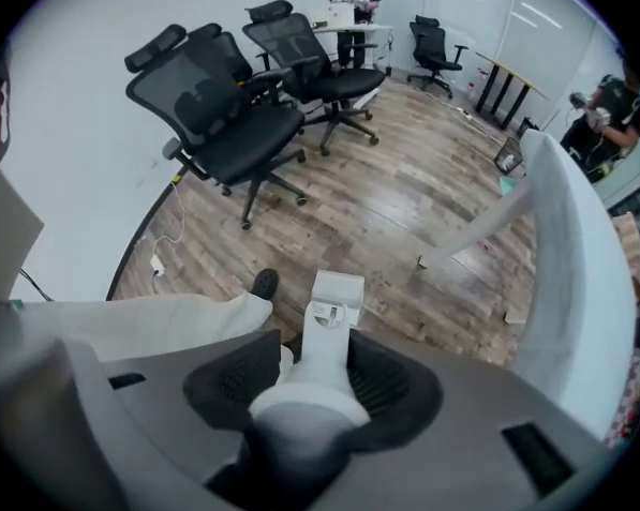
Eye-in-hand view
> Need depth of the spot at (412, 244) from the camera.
82.0 cm
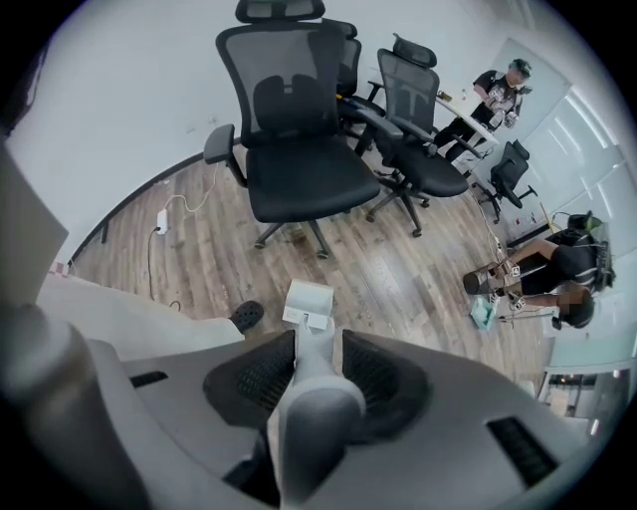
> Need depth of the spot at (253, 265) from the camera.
84.0 cm
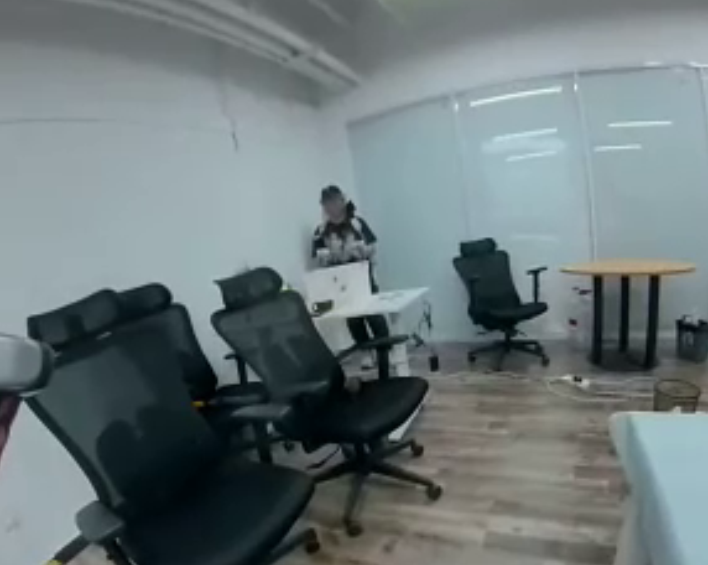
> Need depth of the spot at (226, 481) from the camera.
101.7 cm
